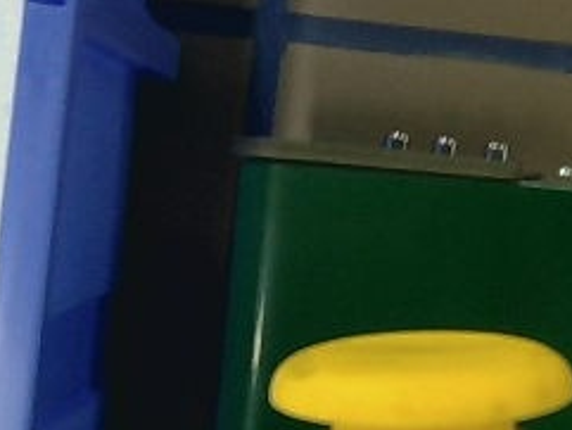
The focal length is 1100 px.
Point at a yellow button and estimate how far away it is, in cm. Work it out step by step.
Pixel: (409, 400)
Edge pixels: (271, 401), (568, 401)
Size in the image = 568 - 271 = 297 px
Physical size ~ 3.9 cm
Depth = focal length * physical size / size in the image = 1100 * 3.9 / 297 = 14.4 cm
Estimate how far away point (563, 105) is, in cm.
37.3
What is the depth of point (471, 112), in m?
0.373
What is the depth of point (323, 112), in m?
0.374
